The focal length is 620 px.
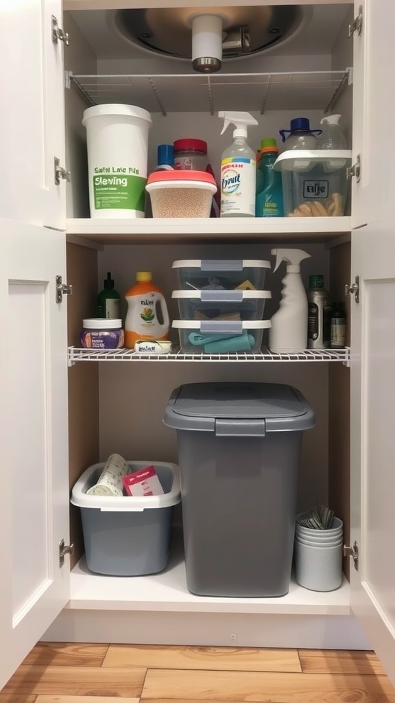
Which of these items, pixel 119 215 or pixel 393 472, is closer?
pixel 393 472

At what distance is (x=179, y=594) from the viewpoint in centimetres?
151

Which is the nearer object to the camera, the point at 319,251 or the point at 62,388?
the point at 62,388

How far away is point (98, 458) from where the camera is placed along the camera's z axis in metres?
1.92

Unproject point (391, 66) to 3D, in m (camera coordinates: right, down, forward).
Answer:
(0.35, -0.52, 1.13)

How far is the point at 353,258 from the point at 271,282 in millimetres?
443

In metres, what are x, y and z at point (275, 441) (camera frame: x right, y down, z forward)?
(0.18, 0.21, 1.44)

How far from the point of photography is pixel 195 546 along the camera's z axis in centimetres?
149

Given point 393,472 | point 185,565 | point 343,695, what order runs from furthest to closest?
1. point 185,565
2. point 343,695
3. point 393,472

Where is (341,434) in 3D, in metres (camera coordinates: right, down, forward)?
(0.38, 0.22, 1.64)

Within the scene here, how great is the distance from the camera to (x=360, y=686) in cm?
136

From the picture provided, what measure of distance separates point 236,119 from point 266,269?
395 millimetres

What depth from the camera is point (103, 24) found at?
1.63m

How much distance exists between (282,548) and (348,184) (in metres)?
0.91

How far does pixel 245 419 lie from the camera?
143cm

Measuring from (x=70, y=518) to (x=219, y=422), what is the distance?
503mm

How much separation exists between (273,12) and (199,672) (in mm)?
1614

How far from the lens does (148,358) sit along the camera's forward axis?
5.02 feet

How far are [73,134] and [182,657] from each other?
4.35 ft

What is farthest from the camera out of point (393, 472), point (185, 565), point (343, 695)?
point (185, 565)

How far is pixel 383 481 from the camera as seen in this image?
118cm

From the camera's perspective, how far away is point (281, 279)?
1820mm
